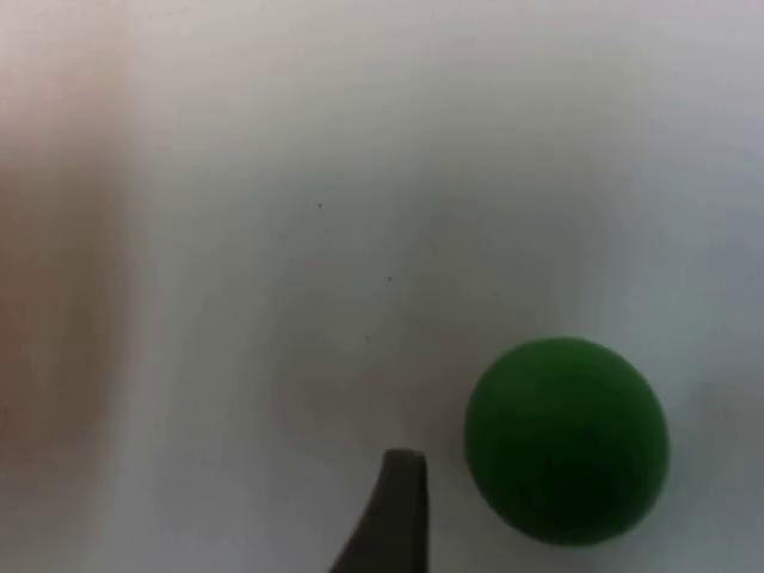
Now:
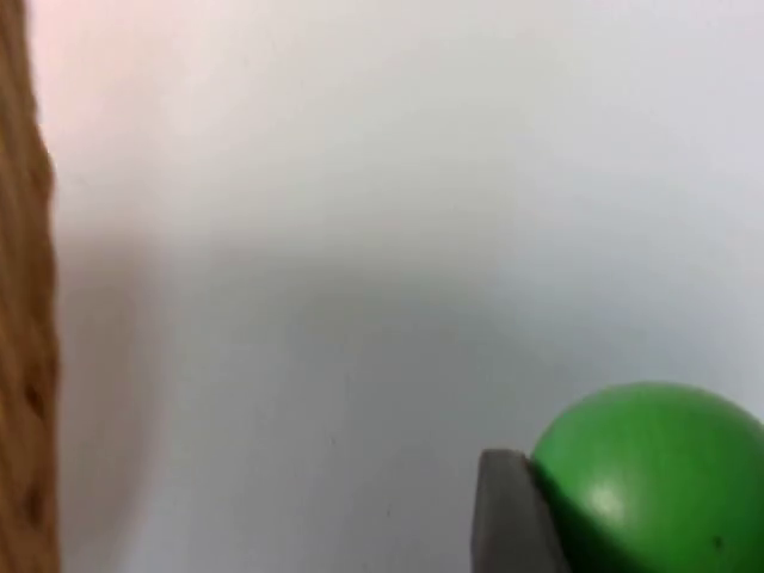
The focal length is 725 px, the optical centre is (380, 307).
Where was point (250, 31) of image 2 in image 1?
out of view
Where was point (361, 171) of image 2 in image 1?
out of view
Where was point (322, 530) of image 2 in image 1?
[323, 320]
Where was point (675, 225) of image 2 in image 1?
out of view
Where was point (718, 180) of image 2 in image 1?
out of view
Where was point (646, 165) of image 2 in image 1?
out of view
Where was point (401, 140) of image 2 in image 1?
out of view
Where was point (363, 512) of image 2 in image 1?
[366, 296]
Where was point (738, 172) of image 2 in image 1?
out of view
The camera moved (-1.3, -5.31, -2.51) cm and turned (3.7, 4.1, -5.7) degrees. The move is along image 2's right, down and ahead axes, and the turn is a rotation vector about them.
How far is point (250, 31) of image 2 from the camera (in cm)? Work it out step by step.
Match in image 1: out of view, so can't triangulate
Depth by eye ~ 23.1 cm
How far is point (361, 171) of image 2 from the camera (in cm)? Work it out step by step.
Match in image 1: out of view, so can't triangulate
Depth by eye ~ 22.7 cm
